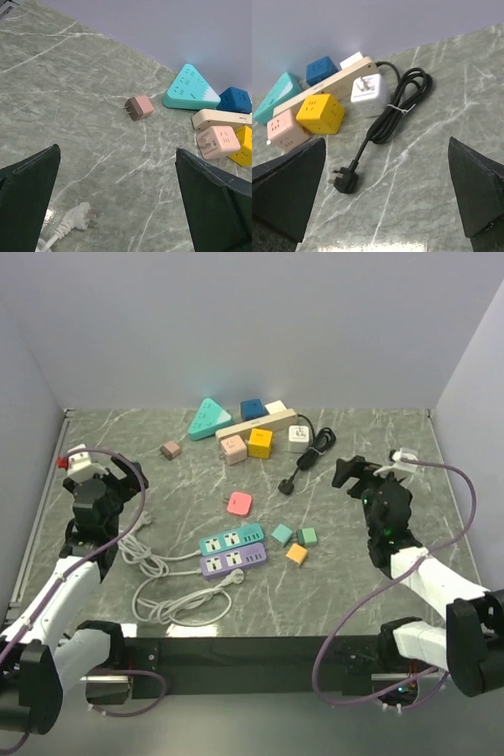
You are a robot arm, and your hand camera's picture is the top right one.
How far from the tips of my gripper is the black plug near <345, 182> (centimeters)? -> 21.4
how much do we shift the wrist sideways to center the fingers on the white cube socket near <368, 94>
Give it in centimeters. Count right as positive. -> -3.9
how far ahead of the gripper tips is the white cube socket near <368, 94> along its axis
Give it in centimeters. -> 19.4
